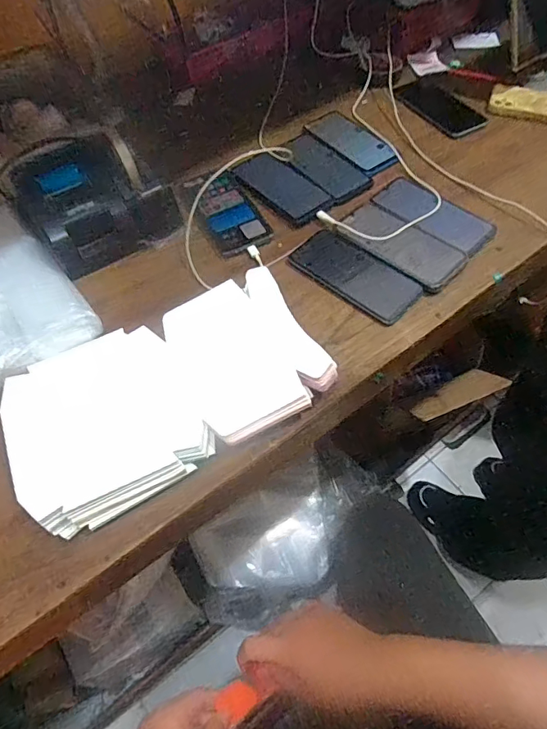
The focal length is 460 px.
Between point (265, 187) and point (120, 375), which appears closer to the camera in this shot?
point (120, 375)

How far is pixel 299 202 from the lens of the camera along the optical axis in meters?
0.653

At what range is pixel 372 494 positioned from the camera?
3.019 feet

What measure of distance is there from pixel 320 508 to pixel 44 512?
1.806ft

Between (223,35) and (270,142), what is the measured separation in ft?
0.788

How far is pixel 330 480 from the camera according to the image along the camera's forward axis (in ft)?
2.938

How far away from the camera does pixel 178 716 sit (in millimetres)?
389

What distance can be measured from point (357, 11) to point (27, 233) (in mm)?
667

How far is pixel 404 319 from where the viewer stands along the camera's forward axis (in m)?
0.548

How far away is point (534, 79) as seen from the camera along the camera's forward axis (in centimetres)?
79.9

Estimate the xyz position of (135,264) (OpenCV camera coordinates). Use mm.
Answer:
(-180, -131, 602)

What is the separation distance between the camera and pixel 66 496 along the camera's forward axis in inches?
16.45

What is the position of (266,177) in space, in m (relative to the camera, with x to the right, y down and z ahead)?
(-0.010, -0.277, 0.683)

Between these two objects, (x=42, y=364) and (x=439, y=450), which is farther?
(x=439, y=450)

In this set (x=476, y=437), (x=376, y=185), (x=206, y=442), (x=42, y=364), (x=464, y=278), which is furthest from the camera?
(x=476, y=437)

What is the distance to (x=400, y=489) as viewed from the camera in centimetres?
117.3

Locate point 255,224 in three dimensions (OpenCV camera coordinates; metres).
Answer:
(-0.024, -0.192, 0.635)

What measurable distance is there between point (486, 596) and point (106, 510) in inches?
36.43

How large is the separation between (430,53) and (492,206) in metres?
0.396

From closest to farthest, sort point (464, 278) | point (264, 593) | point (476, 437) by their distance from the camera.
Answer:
point (464, 278) < point (264, 593) < point (476, 437)

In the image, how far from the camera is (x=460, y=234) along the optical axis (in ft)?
1.944

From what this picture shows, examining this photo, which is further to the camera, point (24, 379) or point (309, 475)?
point (309, 475)
